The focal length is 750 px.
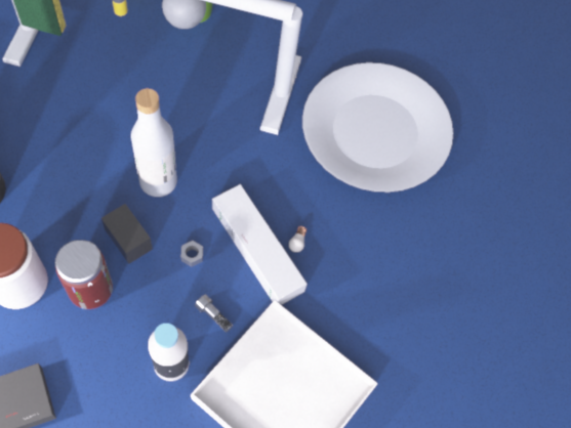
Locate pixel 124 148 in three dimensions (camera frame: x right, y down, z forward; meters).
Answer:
(-0.264, -0.107, 1.226)

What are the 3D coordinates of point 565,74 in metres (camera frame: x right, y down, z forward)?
(0.493, -0.247, 1.370)

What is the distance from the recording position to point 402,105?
4.283 ft

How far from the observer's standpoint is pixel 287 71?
121.8 cm

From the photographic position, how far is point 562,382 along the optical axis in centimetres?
112.3

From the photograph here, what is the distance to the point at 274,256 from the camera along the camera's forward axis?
112.8 centimetres

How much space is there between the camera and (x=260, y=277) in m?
1.13

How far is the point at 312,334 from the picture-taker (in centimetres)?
109.8

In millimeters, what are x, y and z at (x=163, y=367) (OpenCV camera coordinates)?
(-164, 206, 999)

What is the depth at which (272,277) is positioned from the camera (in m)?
1.11

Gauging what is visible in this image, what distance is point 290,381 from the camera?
42.60 inches

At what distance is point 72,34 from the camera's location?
4.317 feet
